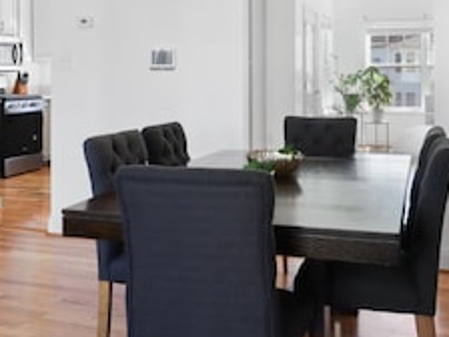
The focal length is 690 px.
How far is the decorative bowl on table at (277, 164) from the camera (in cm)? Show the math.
Edges: (246, 161), (299, 166)
Physical size ~ 23.6 cm
Size in pixels = sqrt((299 - 246)**2 + (166 - 161)**2) = 53 px
Distance from the camera = focal length * physical size / size in pixels = 690 * 23.6 / 53 = 307.2 cm
